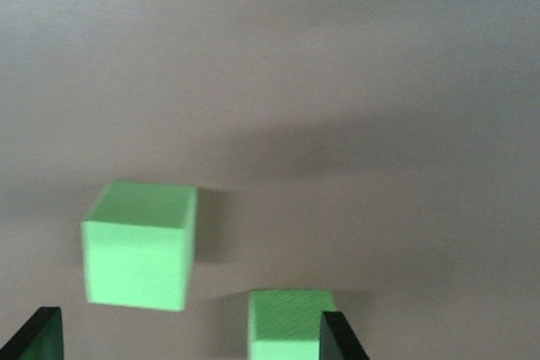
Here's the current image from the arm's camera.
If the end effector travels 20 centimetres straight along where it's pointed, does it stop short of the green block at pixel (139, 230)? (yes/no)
No.

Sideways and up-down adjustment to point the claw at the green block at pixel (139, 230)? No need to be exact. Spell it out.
Four centimetres left / two centimetres up.

